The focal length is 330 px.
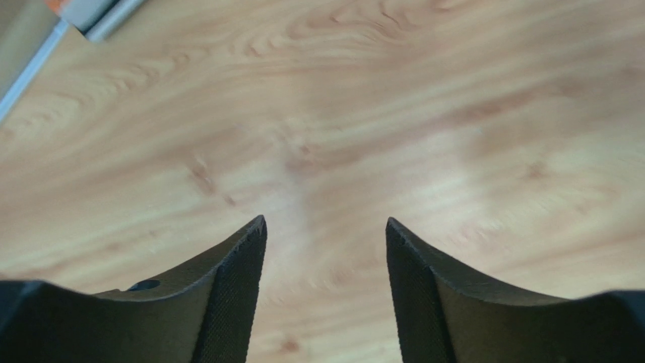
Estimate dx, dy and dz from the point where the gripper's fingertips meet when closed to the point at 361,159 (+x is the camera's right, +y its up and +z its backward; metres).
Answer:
(0.029, 0.040, -0.129)

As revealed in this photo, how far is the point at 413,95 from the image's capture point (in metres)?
0.27

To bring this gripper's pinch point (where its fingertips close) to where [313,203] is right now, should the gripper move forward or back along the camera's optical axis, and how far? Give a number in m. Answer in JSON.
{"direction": "forward", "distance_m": 0.133}

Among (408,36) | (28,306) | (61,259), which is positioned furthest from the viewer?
(61,259)

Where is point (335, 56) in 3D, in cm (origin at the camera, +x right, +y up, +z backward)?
(0.7, 10.6, -27.0)

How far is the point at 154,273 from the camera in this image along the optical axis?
0.29m

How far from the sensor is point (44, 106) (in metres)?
0.28

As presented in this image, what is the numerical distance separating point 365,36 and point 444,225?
0.17m

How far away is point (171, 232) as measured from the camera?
0.29 meters

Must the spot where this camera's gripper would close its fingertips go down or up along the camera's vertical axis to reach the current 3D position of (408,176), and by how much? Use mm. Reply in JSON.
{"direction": "up", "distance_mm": 26}

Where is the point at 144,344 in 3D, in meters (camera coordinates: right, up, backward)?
(-0.031, -0.027, -0.055)

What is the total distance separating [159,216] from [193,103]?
0.10 m

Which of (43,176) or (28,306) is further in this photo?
(43,176)

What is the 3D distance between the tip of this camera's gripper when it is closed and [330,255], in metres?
0.14

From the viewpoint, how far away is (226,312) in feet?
0.30

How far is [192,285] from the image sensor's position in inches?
2.97

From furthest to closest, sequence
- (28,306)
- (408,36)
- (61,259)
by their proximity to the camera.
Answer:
(61,259) → (408,36) → (28,306)

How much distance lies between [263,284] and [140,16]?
251 mm

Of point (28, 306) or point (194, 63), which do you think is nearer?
point (28, 306)

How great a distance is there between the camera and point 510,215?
0.28m

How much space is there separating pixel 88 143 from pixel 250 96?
0.15m

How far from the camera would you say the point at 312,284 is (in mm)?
289

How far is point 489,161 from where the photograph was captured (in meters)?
0.28

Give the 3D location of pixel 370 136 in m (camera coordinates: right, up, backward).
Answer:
(0.037, 0.040, -0.276)

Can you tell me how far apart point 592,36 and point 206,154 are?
1.096ft

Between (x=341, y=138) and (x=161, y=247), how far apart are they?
0.19m

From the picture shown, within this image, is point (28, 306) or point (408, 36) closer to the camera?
point (28, 306)
